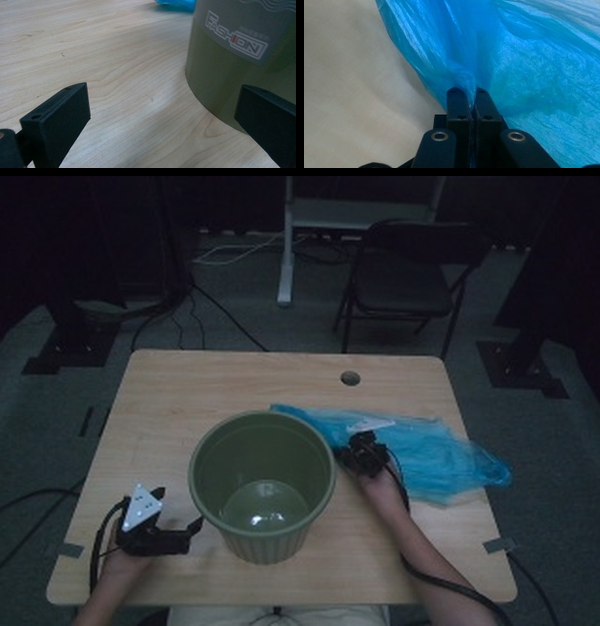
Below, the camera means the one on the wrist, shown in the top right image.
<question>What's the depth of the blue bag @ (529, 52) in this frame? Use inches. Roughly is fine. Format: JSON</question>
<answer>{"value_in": 5}</answer>
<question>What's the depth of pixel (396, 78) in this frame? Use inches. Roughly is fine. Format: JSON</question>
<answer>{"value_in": 5}</answer>
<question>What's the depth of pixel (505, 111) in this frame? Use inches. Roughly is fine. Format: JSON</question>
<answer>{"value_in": 4}</answer>
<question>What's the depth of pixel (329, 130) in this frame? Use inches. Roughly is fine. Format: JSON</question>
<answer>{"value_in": 5}</answer>
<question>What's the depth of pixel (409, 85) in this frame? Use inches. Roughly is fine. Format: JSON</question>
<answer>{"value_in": 5}</answer>
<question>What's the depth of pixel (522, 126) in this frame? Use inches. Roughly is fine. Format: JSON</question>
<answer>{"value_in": 4}</answer>
